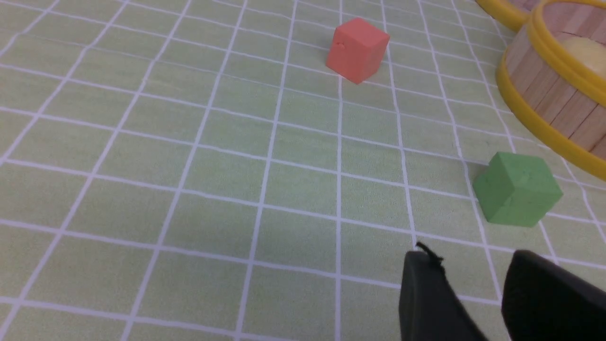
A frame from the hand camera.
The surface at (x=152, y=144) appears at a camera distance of 26.6cm.
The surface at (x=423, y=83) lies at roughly 39.3cm from the camera.
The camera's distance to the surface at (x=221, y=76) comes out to 33.1cm.
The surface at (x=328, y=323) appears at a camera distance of 21.0cm.
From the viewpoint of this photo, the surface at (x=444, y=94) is 38.8cm away.
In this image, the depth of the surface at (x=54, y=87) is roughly 28.2cm.
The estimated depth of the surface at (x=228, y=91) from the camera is 32.1cm.
